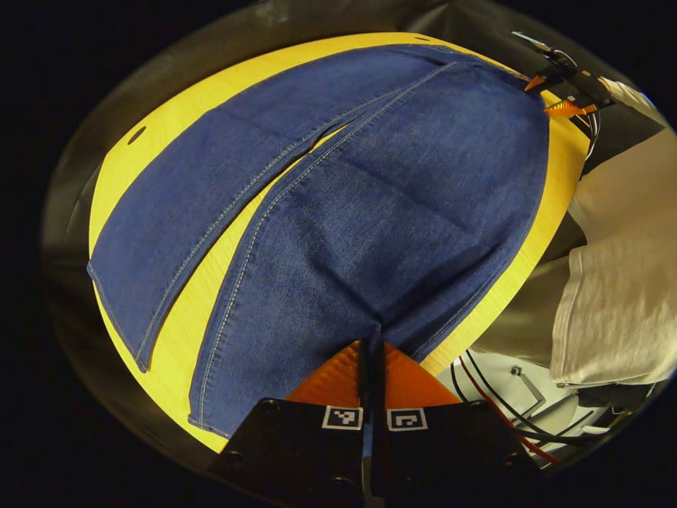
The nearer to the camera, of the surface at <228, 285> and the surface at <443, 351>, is the surface at <443, 351>.
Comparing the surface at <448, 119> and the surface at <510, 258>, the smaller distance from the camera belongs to the surface at <510, 258>.
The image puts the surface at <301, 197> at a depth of six inches.
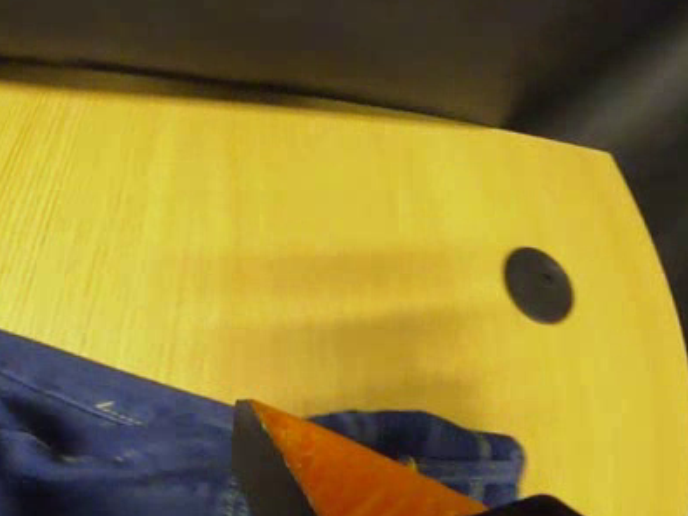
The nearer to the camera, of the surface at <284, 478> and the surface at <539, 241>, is the surface at <284, 478>.
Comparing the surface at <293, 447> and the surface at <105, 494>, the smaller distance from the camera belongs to the surface at <293, 447>.
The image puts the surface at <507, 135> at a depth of eighteen inches.
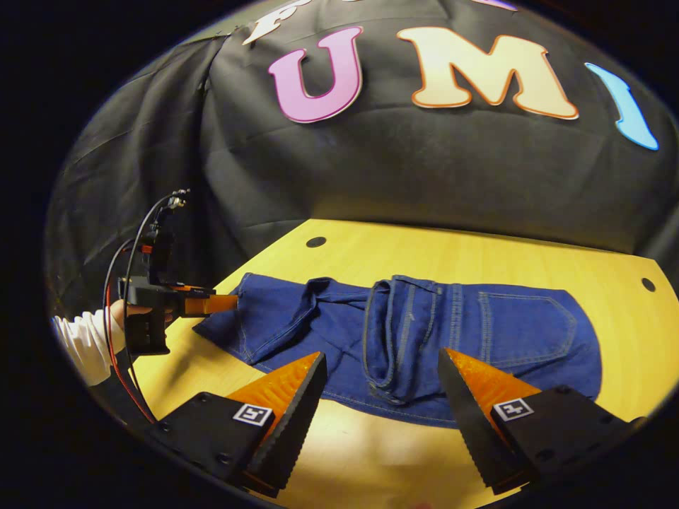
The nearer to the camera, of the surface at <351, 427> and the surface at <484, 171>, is the surface at <351, 427>.
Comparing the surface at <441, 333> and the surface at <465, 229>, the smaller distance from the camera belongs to the surface at <441, 333>.
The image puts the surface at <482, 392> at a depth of three inches.
